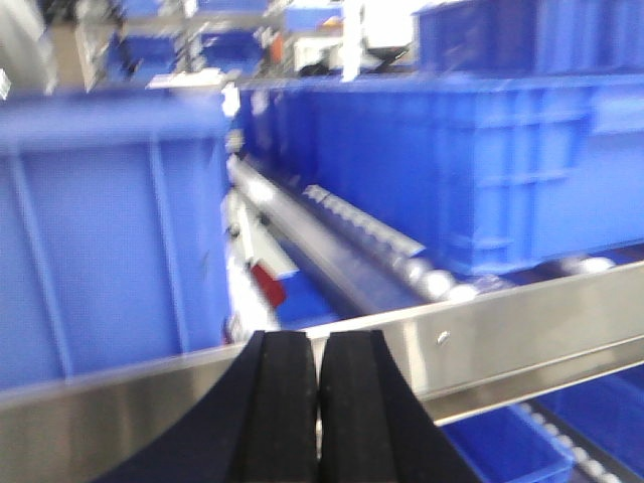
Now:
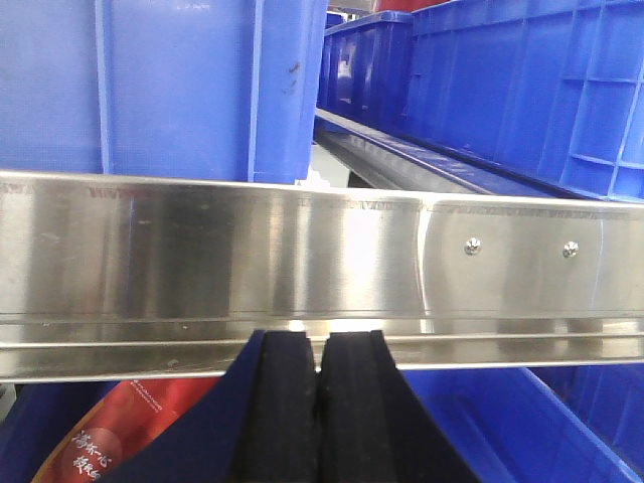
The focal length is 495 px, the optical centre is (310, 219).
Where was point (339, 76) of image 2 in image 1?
[257, 136]
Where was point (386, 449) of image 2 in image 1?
on the gripper
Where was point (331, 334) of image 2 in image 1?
on the gripper
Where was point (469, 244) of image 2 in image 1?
hidden
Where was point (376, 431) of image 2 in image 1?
on the gripper
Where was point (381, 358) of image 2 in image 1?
on the gripper
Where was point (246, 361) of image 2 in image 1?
on the gripper
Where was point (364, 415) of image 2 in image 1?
on the gripper
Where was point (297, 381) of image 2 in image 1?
on the gripper
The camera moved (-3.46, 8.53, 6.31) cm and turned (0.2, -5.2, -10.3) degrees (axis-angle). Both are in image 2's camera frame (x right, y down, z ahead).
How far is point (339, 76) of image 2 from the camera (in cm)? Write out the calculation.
Match in image 1: (257, 136)
Lens distortion: small
Without the rotation = (257, 136) rotated by (-0.2, 5.2, 10.3) degrees = (317, 134)
Parallax in y = 134 - 76 = 58 px
Pixels from centre = 134 - 219 = -85 px
Depth = (focal length * move down - pixels from centre * move ahead) / parallax = (495 * 8.53 - (-85) * 6.31) / 58 = (4222.35 - (-536.35)) / 58 = 4758.7 / 58 = 82.0 cm
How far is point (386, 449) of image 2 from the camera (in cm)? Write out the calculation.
Match in image 1: it moves with the camera, so can't triangulate
Depth by eye ≈ 7.2 cm
